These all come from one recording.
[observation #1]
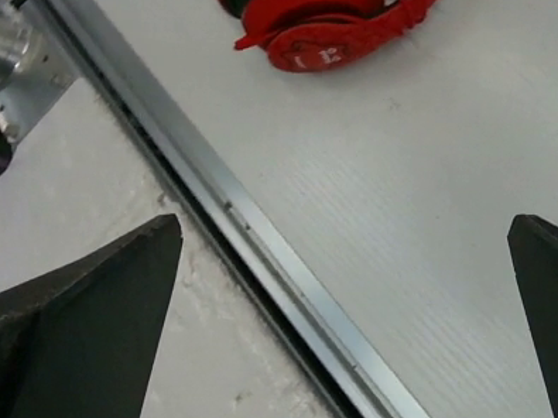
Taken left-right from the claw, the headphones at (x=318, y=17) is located 1.5 cm to the left.
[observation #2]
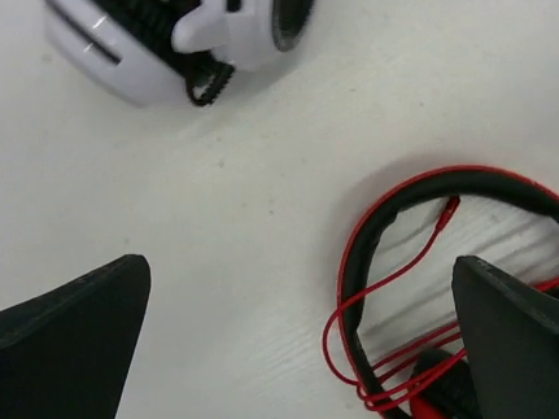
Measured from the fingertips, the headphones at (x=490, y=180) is 17.9 cm away.
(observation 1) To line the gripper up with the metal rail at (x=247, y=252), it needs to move 6.8 cm to the left.
